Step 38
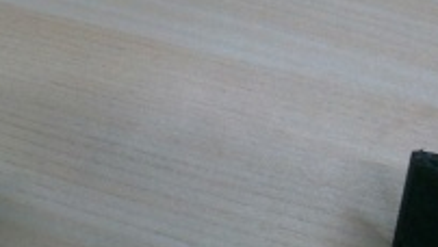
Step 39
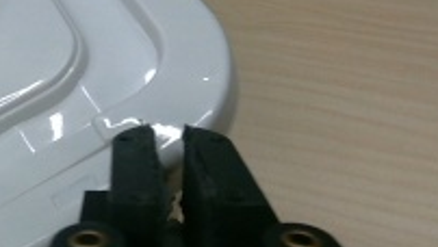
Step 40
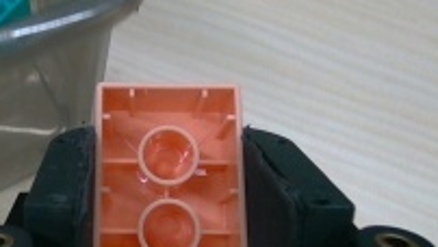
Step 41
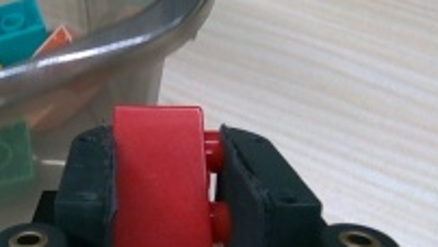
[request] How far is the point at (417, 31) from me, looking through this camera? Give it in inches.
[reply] Approx. 12.0 in.
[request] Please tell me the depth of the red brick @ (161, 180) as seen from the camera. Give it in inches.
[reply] Approx. 3.7 in.
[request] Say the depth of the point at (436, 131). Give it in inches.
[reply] Approx. 10.5 in.
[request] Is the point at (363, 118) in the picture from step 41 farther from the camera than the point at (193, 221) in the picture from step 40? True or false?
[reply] True.
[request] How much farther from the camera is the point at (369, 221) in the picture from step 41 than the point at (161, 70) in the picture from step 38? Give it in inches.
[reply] 4.6 in.
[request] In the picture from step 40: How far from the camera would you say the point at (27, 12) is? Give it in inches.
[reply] Approx. 10.6 in.
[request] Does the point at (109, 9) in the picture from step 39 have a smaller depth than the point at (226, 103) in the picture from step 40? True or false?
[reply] False.
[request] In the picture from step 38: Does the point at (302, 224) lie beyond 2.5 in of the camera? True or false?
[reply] True.
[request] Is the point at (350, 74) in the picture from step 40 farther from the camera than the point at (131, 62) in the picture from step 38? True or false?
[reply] True.
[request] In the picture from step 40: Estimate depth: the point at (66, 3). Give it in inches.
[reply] Approx. 5.3 in.
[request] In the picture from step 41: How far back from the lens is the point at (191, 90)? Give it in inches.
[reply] Approx. 10.4 in.
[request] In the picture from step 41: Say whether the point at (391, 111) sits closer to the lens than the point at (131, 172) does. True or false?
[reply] False.
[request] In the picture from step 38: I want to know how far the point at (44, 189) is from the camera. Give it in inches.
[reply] Approx. 3.9 in.
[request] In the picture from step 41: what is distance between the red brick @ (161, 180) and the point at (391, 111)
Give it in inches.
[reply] Approx. 8.1 in.
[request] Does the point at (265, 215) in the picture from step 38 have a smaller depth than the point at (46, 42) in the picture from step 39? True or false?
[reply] True.
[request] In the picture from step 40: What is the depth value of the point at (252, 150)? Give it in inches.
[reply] Approx. 3.8 in.
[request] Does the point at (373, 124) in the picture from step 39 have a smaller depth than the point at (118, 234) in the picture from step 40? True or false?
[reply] False.
